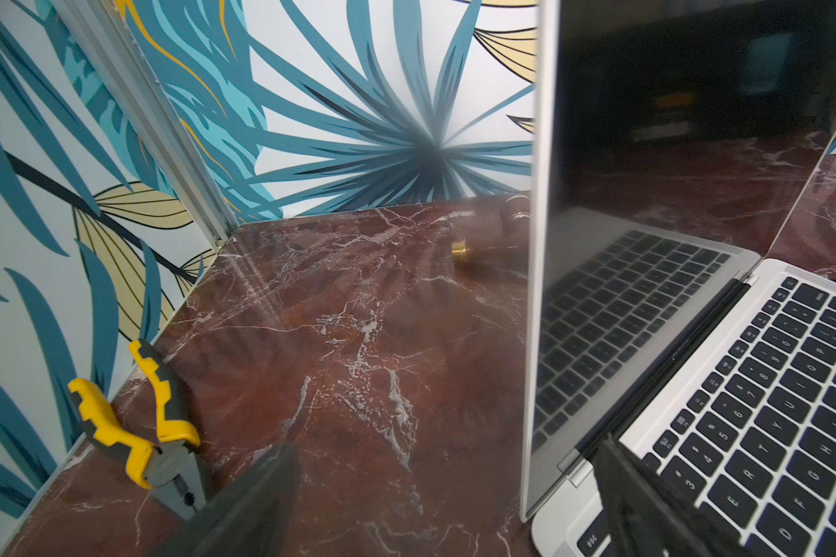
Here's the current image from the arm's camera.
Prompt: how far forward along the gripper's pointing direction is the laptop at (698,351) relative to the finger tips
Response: About 108 millimeters, forward only.

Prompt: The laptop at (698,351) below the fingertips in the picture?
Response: No.

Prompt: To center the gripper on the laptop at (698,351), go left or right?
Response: Pretty sure it's right.

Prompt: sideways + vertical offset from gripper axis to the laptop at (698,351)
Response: The gripper should go 175 millimeters to the right and 53 millimeters down.

